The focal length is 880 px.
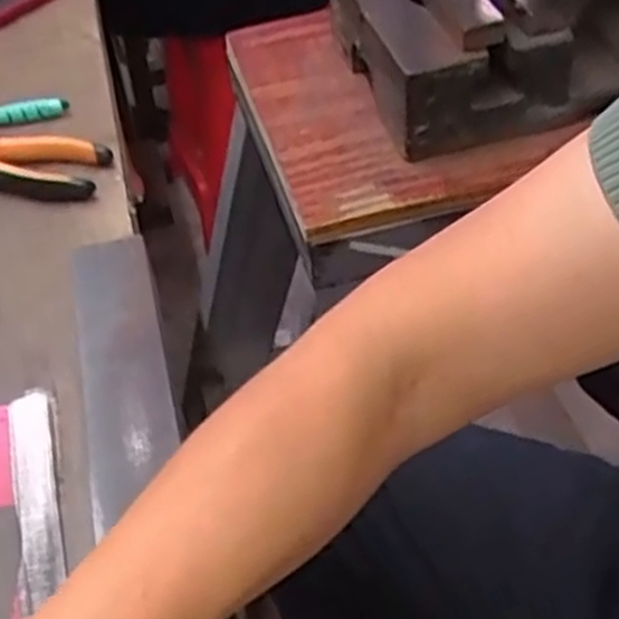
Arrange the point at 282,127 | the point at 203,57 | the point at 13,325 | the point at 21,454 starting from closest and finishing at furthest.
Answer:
1. the point at 21,454
2. the point at 13,325
3. the point at 282,127
4. the point at 203,57

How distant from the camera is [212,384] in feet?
3.805

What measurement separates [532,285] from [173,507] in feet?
0.532

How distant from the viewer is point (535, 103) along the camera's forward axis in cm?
67.1

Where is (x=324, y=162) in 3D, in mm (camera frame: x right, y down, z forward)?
(11, -115, 681)

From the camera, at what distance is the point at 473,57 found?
62.9 centimetres

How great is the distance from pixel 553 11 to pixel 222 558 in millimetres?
484

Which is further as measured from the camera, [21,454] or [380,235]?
[380,235]

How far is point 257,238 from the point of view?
990 mm

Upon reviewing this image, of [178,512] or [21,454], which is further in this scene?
[21,454]

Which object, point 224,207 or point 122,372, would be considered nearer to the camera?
point 122,372

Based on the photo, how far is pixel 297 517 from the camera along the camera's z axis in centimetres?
35.9

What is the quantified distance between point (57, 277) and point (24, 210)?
0.086m

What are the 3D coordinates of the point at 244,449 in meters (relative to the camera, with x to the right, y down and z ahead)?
(-0.026, 0.055, 0.353)

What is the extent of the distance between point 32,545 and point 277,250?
2.085 ft

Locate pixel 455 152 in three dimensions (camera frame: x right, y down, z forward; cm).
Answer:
(11.2, -12.1, 68.0)

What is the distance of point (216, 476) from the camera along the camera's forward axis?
34.9 centimetres

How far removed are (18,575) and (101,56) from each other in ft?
1.615

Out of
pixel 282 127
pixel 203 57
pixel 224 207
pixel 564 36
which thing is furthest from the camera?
pixel 203 57

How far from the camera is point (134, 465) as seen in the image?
46.3 cm

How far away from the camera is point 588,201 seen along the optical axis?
33.3 centimetres

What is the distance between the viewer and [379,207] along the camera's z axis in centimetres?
64.5

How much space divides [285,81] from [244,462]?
0.493 meters
